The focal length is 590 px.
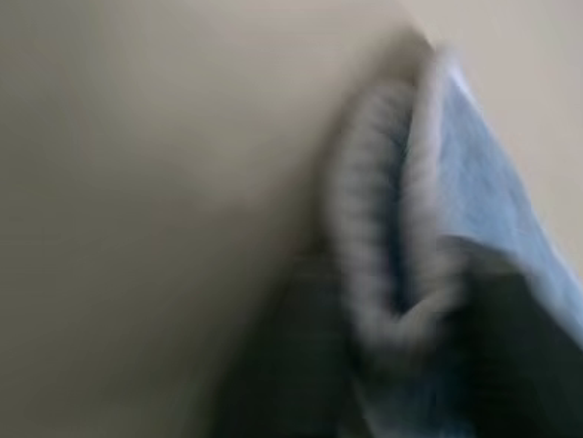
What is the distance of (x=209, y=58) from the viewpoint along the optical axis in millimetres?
94

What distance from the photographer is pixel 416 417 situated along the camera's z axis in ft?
0.29

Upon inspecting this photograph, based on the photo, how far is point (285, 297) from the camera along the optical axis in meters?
0.08

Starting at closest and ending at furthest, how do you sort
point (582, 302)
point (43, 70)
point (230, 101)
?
point (43, 70), point (230, 101), point (582, 302)

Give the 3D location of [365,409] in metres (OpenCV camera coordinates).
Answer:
(0.011, 0.029, 0.090)

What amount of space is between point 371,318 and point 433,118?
48 millimetres

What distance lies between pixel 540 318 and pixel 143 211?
5.5cm

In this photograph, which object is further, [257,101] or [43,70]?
[257,101]

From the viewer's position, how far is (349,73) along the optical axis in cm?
12.7

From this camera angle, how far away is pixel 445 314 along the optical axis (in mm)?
78

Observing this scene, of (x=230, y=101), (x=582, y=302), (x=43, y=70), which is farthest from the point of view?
(x=582, y=302)

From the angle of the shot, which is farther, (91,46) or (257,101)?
(257,101)

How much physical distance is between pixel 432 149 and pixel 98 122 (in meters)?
0.06

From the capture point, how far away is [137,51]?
85 mm

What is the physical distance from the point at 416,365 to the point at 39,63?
64 mm

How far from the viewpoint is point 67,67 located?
0.256 ft

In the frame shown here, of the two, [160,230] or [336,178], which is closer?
[160,230]

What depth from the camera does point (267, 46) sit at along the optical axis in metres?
0.11

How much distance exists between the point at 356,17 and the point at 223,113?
5.6 cm

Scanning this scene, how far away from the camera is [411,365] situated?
82 mm

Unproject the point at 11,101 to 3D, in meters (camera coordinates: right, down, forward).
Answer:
(-0.034, -0.014, 0.073)

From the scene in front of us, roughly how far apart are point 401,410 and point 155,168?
2.00 inches

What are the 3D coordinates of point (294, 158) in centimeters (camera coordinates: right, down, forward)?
(0.1, -1.1, 10.5)
